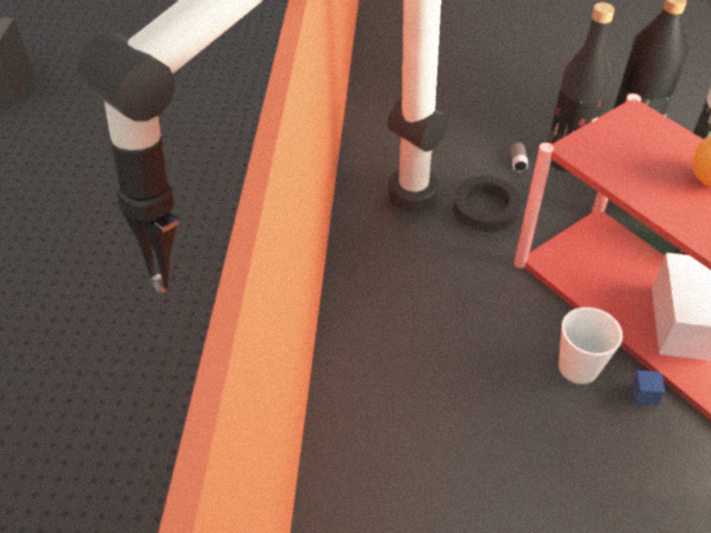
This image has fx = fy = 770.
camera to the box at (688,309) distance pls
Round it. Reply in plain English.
Relative to the camera, the box at (688,309) sits at a depth of 3 feet.
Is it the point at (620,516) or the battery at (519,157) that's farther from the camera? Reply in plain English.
In terms of distance to the camera, between the point at (620,516) and the battery at (519,157) the larger belongs to the battery at (519,157).
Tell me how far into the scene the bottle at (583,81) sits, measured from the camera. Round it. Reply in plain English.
The estimated depth of the bottle at (583,81) from the camera is 4 feet.
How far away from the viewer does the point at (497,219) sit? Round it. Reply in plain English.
By my estimate, the point at (497,219) is 4 feet from the camera.
